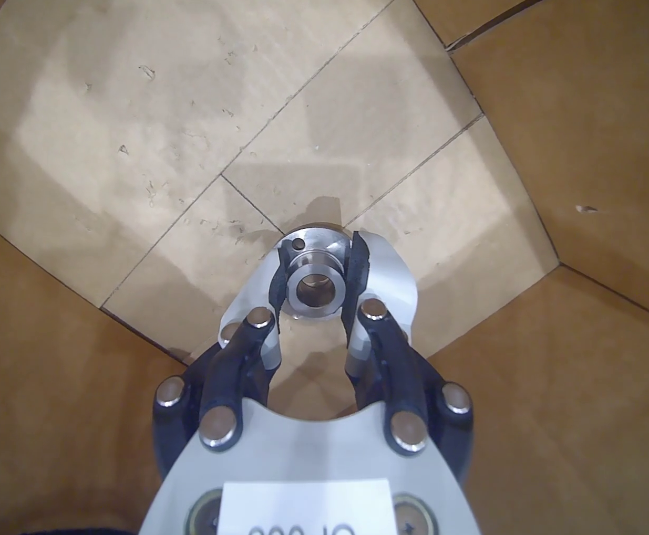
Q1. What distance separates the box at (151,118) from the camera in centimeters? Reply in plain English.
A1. The z-distance from the camera to the box at (151,118) is 9.9 centimeters.

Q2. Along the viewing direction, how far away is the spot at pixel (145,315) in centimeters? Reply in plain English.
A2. From where the picture was taken, the spot at pixel (145,315) is about 14.3 centimeters away.

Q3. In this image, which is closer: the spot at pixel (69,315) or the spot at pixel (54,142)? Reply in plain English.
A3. Between the spot at pixel (69,315) and the spot at pixel (54,142), the one more in the foreground is the spot at pixel (54,142).

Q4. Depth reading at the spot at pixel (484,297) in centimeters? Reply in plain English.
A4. The spot at pixel (484,297) appears at a camera distance of 15.5 centimeters.

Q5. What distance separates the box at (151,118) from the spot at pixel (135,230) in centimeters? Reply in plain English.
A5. The estimated distance from the spot at pixel (135,230) to the box at (151,118) is 5.4 centimeters.

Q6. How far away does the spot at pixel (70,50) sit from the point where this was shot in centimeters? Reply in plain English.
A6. The distance between the lens and the spot at pixel (70,50) is 8.4 centimeters.

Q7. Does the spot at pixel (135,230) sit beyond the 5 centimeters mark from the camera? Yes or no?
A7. yes

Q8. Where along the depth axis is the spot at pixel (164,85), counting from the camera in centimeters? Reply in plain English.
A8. The camera's distance to the spot at pixel (164,85) comes out to 9.4 centimeters.

